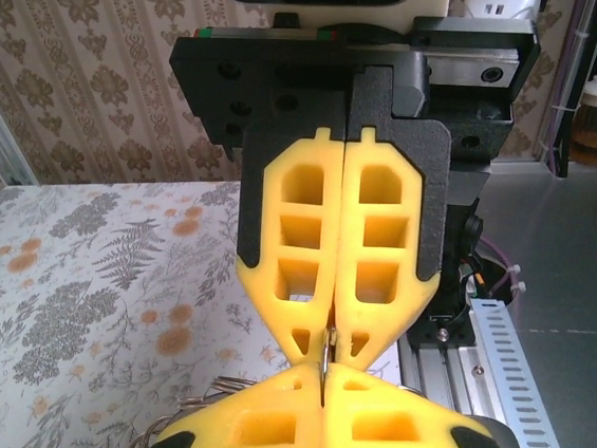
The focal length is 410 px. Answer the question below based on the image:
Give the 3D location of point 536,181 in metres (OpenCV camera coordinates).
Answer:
(0.397, -0.072, 0.670)

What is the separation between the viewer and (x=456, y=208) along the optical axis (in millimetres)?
392

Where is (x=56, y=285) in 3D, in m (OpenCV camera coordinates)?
(-0.331, 0.085, 0.570)

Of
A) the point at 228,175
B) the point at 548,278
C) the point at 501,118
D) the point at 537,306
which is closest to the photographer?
the point at 501,118

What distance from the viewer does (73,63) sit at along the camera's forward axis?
2.354ft

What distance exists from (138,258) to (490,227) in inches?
20.24

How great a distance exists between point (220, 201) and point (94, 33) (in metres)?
0.337

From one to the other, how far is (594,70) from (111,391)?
826 millimetres

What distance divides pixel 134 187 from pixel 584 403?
0.731m

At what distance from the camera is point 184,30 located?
663 millimetres

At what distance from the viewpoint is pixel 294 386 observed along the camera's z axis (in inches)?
3.18

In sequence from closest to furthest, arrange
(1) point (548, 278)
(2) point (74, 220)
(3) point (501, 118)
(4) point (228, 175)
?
(3) point (501, 118) < (1) point (548, 278) < (2) point (74, 220) < (4) point (228, 175)

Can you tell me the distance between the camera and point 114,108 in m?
0.760

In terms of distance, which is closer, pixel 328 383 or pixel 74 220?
pixel 328 383

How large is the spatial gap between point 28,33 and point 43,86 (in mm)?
87

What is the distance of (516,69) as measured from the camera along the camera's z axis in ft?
0.371

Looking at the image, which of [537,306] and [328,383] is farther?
[537,306]

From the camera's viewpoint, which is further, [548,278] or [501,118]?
[548,278]

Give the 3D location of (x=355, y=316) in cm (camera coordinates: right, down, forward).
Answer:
(1.4, 2.2, 9.9)

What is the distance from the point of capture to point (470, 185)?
0.147m

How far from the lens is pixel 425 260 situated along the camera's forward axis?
0.324 ft

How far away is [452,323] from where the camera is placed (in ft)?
1.457

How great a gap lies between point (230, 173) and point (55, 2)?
384mm
